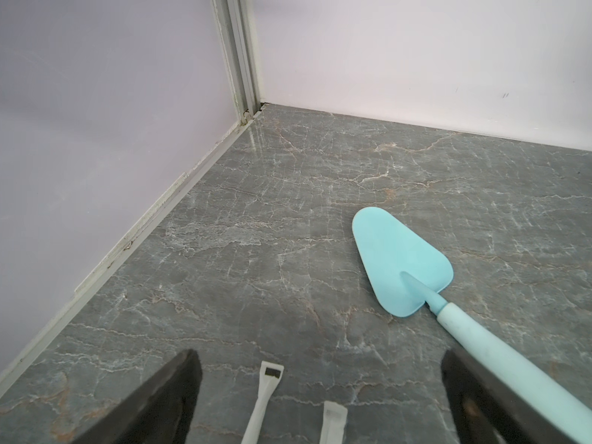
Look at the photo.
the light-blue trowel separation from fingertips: 0.141 m
